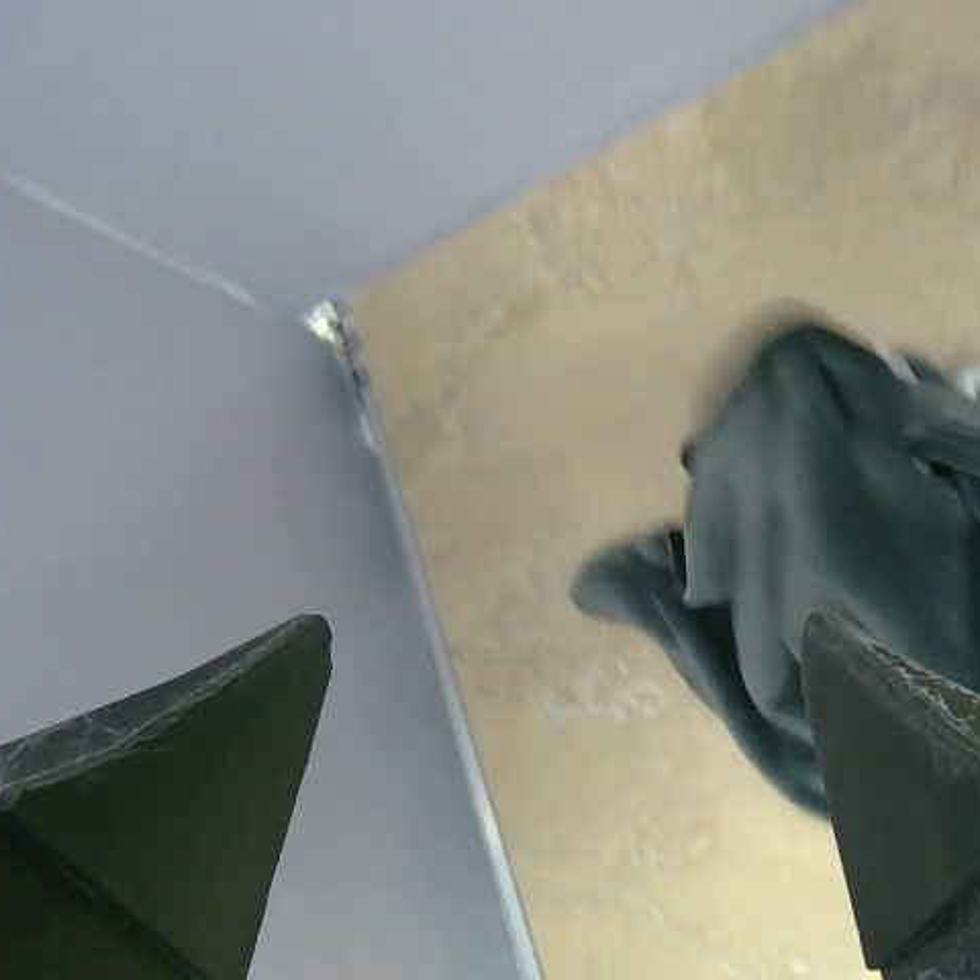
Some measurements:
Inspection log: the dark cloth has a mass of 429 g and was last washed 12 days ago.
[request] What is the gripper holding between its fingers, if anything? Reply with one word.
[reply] Nothing
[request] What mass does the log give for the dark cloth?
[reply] 429 g
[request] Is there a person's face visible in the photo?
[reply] No, there isn't.
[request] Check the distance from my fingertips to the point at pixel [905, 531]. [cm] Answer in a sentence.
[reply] The gap is 23.4 cm.
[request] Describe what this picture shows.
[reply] Two dark gripper fingers point towards a crumpled dark green-grey cloth on a tan surface, with plain pale grey-purple surfaces meeting at a corner beside it.
